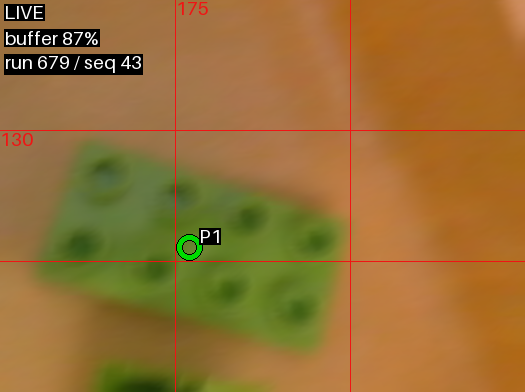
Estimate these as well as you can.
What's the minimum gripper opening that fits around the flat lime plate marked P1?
3.1 centimeters
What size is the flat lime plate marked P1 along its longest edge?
6.2 centimeters
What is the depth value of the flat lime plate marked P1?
18.5 centimeters
